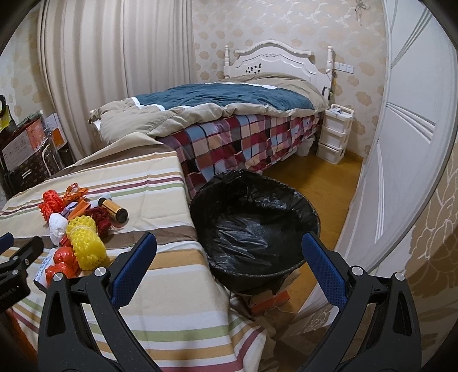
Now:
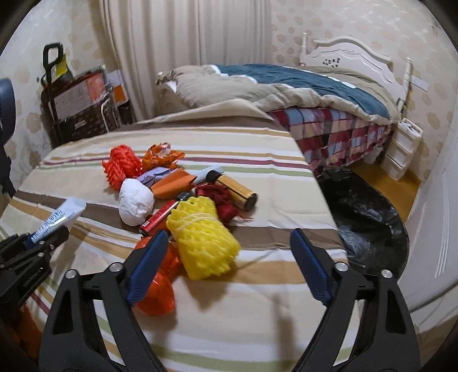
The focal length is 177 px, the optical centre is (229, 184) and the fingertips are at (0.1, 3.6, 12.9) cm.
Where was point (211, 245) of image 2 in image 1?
[81, 242]
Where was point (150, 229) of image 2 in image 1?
[63, 242]
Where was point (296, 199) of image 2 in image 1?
[158, 206]
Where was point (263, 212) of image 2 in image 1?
[131, 221]
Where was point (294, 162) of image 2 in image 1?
[168, 177]
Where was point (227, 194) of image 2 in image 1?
[105, 212]
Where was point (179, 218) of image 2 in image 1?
[70, 230]
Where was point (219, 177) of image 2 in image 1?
[103, 201]
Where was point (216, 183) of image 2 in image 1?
[101, 206]
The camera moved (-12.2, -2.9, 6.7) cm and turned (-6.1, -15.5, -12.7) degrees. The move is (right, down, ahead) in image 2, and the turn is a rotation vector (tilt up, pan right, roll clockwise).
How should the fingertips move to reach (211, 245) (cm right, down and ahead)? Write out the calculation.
In image 1: (81, 242)
Lens distortion: too large to triangulate
Depth ≈ 11.9 cm
Right of the camera = (x − centre x) × depth ÷ focal length = (211 − 229) × 11.9 ÷ 177 = -1.2 cm
Down from the camera = (y − centre y) × depth ÷ focal length = (245 − 184) × 11.9 ÷ 177 = 4.1 cm
Offset = (right, down, depth) − fingertips = (-1.2, 4.1, 11.9) − (0.1, 3.6, 12.9) = (-1.3, 0.5, -1.0) cm
Would the fingertips close on that exact spot? yes
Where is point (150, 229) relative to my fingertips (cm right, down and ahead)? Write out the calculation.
In image 1: (63, 242)
Lens distortion: too large to triangulate
Depth ≈ 15.6 cm
Right of the camera ≈ -7.7 cm
Down from the camera ≈ 4.3 cm
Offset = (right, down, depth) − fingertips = (-7.7, 4.3, 15.6) − (0.1, 3.6, 12.9) = (-7.8, 0.7, 2.7) cm
Would the fingertips close on that exact spot? no
